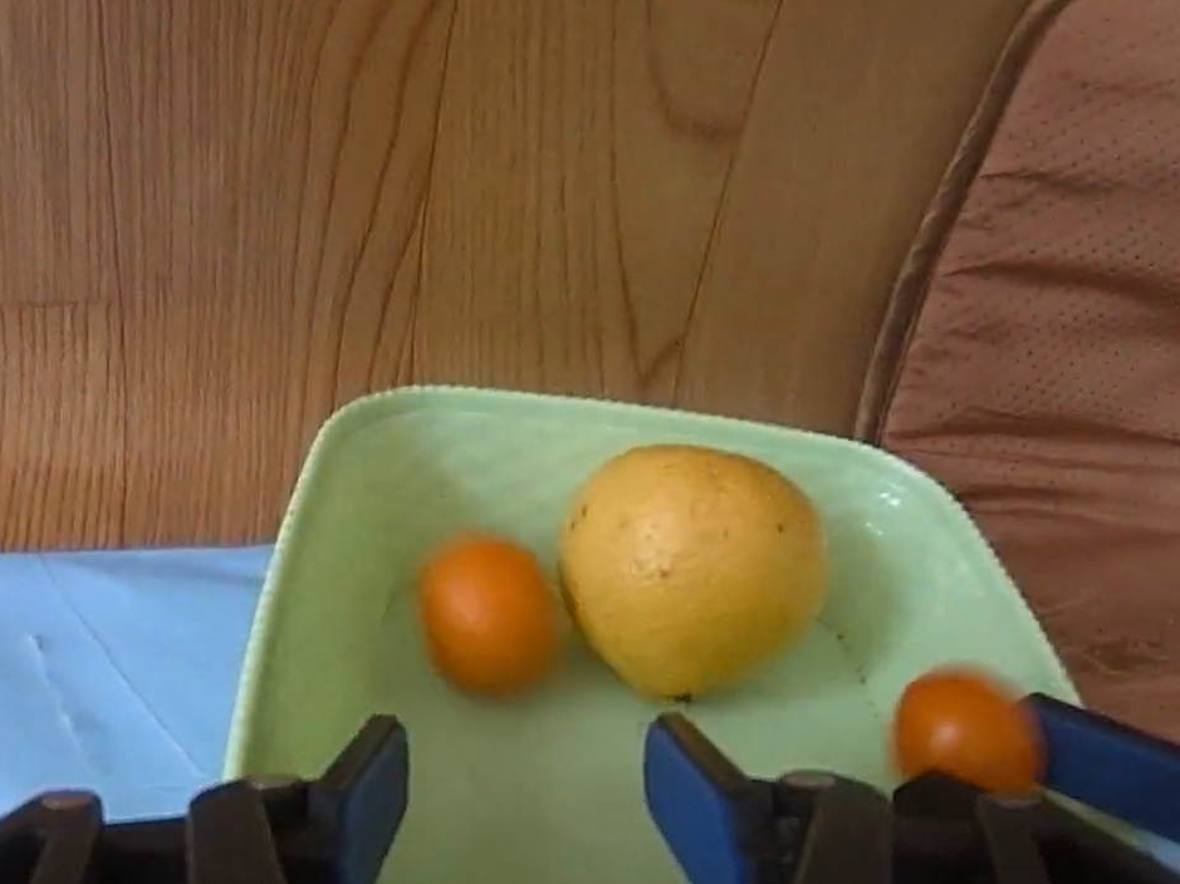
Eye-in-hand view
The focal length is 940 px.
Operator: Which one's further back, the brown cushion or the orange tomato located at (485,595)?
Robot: brown cushion
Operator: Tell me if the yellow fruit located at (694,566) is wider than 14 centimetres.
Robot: no
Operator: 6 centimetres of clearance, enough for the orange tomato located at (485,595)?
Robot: yes
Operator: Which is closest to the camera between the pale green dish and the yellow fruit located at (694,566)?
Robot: yellow fruit
